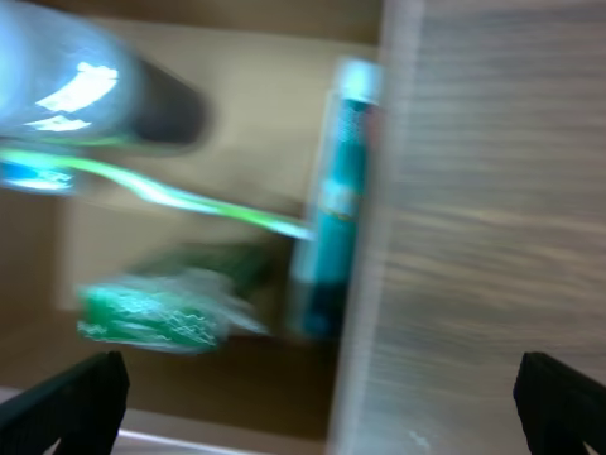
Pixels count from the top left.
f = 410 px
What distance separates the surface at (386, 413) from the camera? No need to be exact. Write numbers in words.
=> Ten inches
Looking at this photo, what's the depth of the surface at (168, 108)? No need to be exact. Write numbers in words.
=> Eight inches
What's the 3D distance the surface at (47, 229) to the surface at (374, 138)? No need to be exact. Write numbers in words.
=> Eight inches
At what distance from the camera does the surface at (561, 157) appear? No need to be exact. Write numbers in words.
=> Nine inches
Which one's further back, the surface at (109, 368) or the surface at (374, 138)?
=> The surface at (374, 138)
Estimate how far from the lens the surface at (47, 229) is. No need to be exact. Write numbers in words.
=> Ten inches
